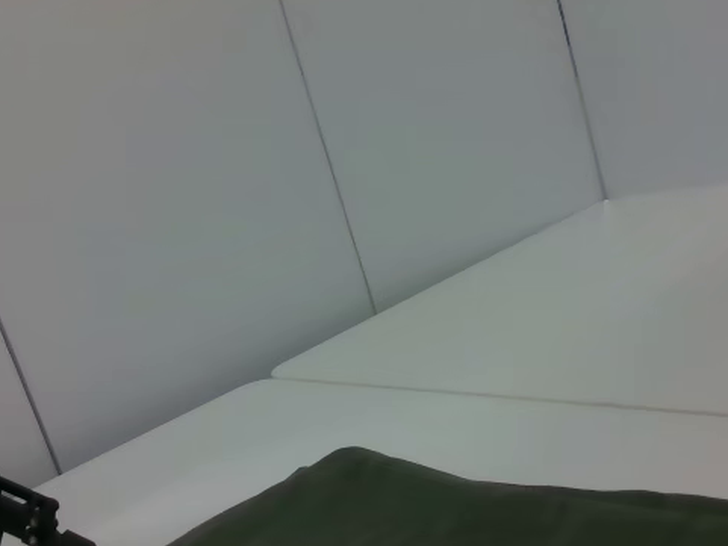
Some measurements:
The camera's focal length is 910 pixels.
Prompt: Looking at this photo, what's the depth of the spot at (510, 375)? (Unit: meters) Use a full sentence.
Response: Relative to the camera, the spot at (510, 375) sits at a depth of 0.703 m.

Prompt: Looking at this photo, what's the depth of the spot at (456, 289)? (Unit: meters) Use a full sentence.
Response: Relative to the camera, the spot at (456, 289) sits at a depth of 1.051 m.

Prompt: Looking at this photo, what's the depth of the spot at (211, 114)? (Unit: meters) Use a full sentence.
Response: Relative to the camera, the spot at (211, 114) sits at a depth of 0.969 m.

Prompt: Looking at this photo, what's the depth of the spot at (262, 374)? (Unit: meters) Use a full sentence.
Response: Relative to the camera, the spot at (262, 374) sits at a depth of 1.001 m.

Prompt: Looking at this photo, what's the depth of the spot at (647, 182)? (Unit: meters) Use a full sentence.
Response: Relative to the camera, the spot at (647, 182) sits at a depth of 1.252 m.

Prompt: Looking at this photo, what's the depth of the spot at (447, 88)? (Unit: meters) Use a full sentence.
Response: Relative to the camera, the spot at (447, 88) sits at a depth of 1.152 m.

